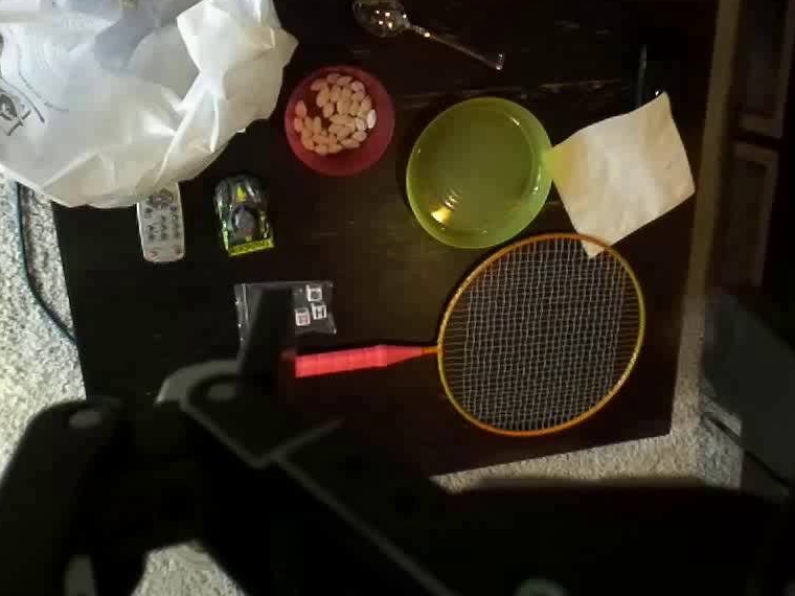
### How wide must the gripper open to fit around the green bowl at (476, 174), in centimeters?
18.0 cm

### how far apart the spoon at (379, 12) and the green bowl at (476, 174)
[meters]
0.235 m

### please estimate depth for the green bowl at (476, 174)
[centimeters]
94.5 cm

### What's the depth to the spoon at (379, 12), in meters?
0.840 m

